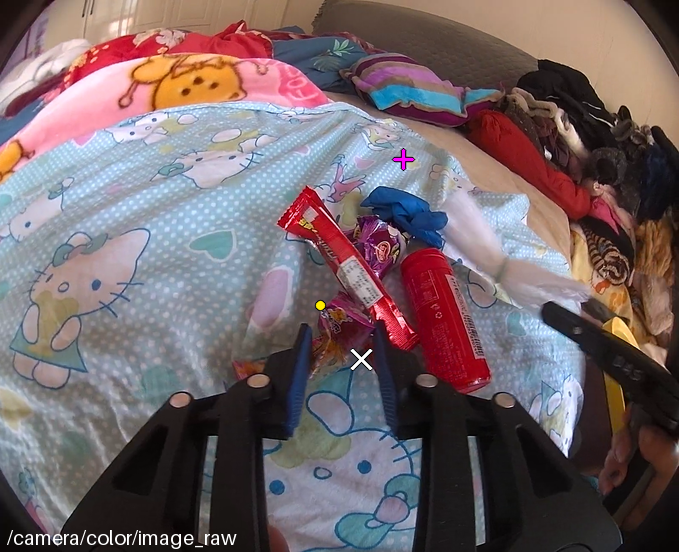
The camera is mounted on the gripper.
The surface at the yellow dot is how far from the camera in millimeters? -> Approximately 143 millimeters.
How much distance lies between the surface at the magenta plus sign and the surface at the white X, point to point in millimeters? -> Approximately 272 millimeters.
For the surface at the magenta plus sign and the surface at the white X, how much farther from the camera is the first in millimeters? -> Approximately 179 millimeters.
